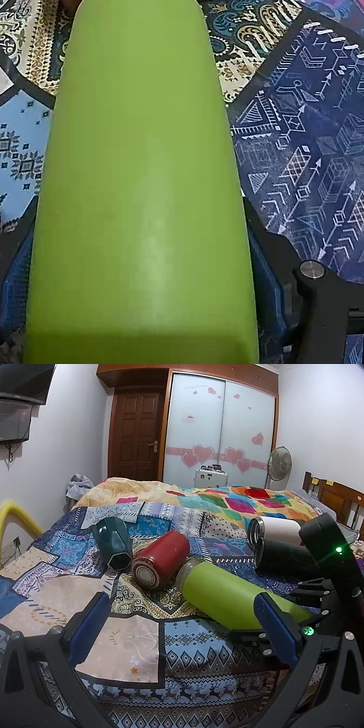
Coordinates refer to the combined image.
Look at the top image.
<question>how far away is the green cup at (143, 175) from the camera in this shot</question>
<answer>Approximately 3.2 in</answer>
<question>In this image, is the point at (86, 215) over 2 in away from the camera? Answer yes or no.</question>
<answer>Yes</answer>
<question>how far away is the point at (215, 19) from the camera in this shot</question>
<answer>Approximately 7.3 in</answer>
